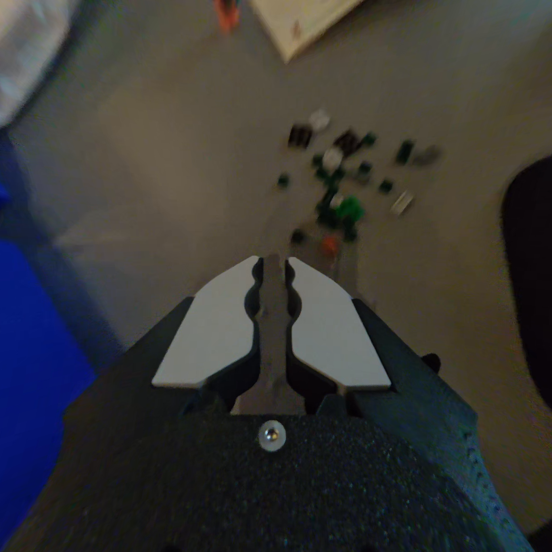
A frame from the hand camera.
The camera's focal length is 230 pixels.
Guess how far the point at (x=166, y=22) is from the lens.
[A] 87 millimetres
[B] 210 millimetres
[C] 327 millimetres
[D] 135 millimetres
B
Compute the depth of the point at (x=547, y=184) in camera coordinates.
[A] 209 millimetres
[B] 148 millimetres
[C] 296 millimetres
B
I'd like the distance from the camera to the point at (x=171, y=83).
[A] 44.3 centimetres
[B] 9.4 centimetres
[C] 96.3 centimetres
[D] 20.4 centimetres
D
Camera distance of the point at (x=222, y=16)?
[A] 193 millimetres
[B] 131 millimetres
A
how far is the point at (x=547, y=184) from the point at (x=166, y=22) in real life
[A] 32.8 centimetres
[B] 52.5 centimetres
A
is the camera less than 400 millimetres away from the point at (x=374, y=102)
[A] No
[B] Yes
B
